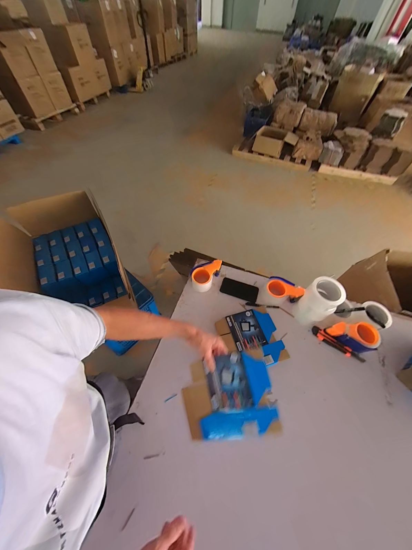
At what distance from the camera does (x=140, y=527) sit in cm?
46.8

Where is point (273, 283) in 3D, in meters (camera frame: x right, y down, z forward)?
(0.275, 0.036, 0.780)

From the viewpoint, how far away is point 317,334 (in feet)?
2.40

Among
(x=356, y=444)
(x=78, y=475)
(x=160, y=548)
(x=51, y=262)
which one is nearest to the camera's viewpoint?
(x=78, y=475)

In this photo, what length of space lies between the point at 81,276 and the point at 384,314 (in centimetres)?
135.0

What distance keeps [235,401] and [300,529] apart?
1.761 feet

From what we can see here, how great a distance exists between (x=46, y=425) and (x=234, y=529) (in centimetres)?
91.1

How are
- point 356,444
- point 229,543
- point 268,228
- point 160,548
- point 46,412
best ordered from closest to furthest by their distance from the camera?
point 46,412 < point 160,548 < point 356,444 < point 229,543 < point 268,228

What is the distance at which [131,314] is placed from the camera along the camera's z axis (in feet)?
1.55

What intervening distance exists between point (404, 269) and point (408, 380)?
1031 millimetres

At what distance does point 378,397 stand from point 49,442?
2.862ft

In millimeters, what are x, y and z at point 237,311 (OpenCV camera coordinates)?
(125, 144, 770)

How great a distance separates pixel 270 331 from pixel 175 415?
0.42 meters

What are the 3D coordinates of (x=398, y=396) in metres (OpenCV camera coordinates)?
(0.633, 0.399, 0.633)

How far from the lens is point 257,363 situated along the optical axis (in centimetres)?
51.6

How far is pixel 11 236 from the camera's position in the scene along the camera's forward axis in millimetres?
968

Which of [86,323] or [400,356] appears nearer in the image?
[86,323]

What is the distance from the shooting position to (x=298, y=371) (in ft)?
2.23

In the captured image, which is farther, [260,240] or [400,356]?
[260,240]

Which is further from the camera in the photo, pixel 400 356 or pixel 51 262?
pixel 51 262

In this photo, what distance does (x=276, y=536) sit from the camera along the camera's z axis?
63.5 centimetres

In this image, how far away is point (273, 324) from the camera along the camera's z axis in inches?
29.32

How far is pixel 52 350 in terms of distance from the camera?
24.2cm
